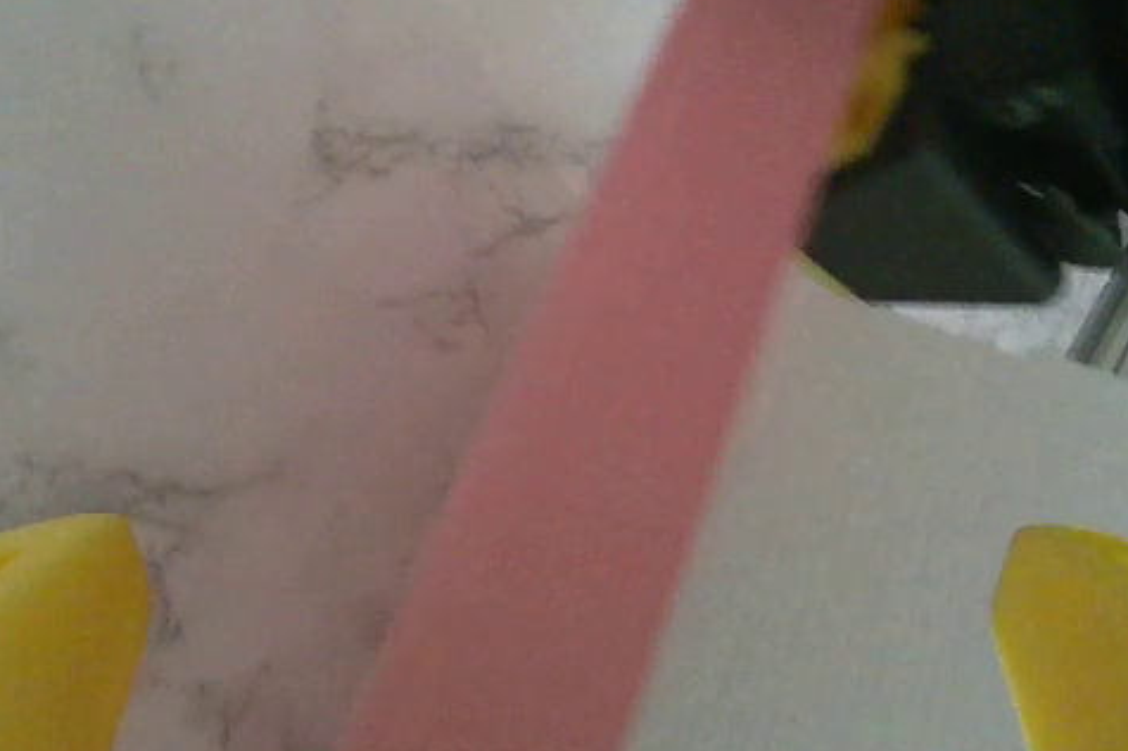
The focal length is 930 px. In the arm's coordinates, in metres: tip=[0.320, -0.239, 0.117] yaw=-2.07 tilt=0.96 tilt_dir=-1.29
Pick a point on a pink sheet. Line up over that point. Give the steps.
Pink sheet: pixel (495, 711)
Spot straight below the gripper: (476, 549)
Error right in the picture ≈ 0.001 m
Error up in the picture ≈ -0.018 m
Picture right, in the arm's axes = (cos(yaw), sin(yaw)) = (cos(-2.07), sin(-2.07)) = (-0.479, -0.878)
Picture up, in the arm's axes = (-sin(yaw), cos(yaw)) = (0.878, -0.479)
Move = error right * picture right + error up * picture up = 0.001 * (-0.479, -0.878) + (-0.018) * (0.878, -0.479) = (-0.016, 0.008) m
New position = tip + move = (0.320, -0.239) + (-0.016, 0.008) = (0.304, -0.231) m
Length of the move = sqrt((-0.016)^2 + 0.008^2) = 0.018 m
Lined up before the move (within 0.02 m)? 0.018 < 0.02, so yes
